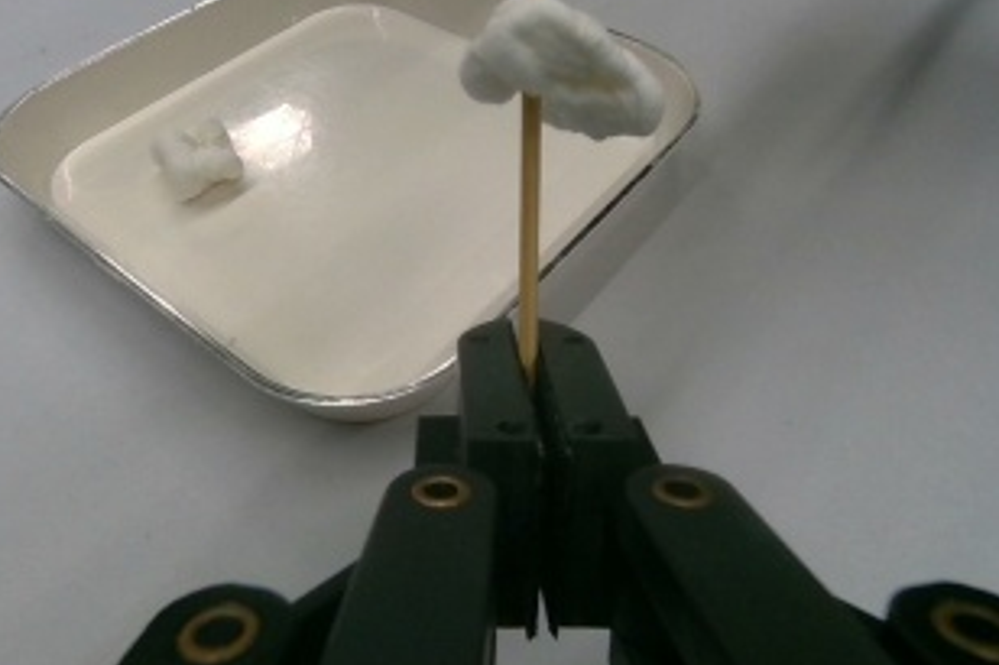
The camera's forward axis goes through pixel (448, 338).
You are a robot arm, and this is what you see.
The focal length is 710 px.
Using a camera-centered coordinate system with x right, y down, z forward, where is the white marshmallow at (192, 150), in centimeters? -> -6.6, -4.9, 18.2
